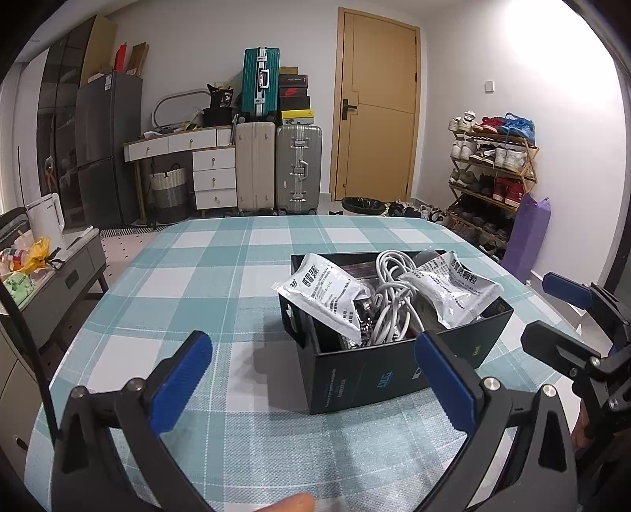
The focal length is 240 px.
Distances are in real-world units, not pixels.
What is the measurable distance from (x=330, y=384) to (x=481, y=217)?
5.492 ft

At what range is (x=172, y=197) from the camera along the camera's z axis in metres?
1.64

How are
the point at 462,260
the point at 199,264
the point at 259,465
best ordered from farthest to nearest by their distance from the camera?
the point at 462,260, the point at 199,264, the point at 259,465

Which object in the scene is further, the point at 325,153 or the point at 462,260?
the point at 325,153

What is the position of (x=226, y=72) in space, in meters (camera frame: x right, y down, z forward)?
(-0.775, -1.685, 1.540)

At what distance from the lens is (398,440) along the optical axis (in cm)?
13.0

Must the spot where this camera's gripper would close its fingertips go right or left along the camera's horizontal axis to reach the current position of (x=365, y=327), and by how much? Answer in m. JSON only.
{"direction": "right", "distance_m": 0.037}

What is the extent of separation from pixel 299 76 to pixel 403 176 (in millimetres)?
1484

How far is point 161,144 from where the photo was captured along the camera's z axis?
1.42 m

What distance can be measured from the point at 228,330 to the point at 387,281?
0.518ft

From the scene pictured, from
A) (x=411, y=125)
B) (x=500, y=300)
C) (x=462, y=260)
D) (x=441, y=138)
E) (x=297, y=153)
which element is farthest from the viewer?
(x=411, y=125)

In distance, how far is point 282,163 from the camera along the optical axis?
1.69 metres

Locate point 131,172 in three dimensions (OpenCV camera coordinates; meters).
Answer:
(-1.584, -0.783, 1.553)

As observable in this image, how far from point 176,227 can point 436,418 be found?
0.56 metres

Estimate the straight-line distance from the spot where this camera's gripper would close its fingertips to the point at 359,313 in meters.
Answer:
0.05

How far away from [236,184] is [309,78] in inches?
47.92

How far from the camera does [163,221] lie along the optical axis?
5.581 ft

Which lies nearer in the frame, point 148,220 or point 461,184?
point 461,184

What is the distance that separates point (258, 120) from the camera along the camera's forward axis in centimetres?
155.9

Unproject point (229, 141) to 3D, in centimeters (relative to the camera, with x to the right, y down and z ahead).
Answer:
(-63.8, -91.4, 157.5)

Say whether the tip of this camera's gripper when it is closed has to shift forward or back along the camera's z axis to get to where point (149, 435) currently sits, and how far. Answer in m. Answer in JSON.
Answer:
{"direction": "back", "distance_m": 0.091}

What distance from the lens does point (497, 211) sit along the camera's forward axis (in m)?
1.28

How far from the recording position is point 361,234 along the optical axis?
474 mm

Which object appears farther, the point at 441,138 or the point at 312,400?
the point at 441,138

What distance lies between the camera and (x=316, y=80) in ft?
5.80

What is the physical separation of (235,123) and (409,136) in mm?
1733

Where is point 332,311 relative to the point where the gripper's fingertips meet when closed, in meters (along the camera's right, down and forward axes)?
(0.013, -0.002, 0.032)
